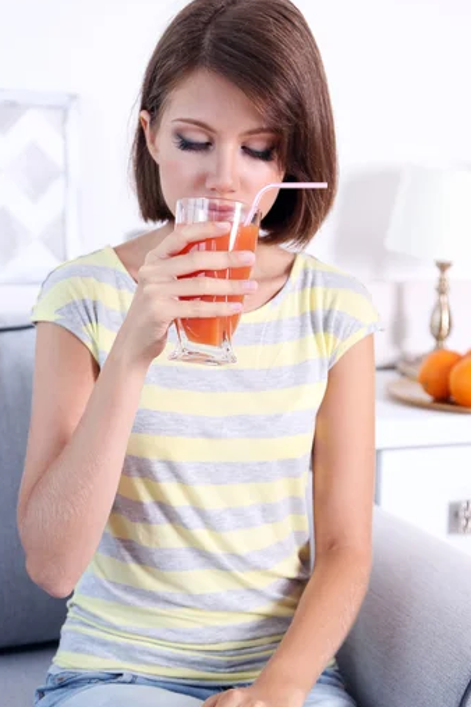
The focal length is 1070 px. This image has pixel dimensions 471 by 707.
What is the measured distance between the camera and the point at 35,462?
1186 millimetres

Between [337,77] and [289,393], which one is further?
[337,77]

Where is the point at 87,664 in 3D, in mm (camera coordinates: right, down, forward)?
(-170, 357, 1237)

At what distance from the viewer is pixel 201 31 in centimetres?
124

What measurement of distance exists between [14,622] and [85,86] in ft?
3.67

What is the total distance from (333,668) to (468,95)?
62.7 inches

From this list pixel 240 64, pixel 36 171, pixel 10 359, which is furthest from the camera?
pixel 36 171

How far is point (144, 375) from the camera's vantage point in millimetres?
1105

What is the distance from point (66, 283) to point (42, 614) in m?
0.62

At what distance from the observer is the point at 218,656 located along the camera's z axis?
4.14ft

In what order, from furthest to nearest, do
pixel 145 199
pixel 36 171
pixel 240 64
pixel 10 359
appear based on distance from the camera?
pixel 36 171, pixel 10 359, pixel 145 199, pixel 240 64

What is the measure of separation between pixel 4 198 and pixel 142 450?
1.05 metres

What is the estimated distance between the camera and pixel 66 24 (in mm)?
2177

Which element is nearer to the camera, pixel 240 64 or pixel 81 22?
pixel 240 64

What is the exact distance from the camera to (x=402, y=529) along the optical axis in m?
1.58

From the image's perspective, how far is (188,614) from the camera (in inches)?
49.6

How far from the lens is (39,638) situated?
1.66 metres

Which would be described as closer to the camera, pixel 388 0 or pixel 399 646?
pixel 399 646

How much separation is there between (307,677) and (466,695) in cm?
18

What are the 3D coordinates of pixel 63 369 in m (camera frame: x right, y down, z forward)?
(-0.20, 0.02, 1.23)

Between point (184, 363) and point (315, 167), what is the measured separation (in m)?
0.29

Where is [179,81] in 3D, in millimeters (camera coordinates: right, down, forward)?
(-65, -314, 1228)

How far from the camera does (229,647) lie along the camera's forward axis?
127cm
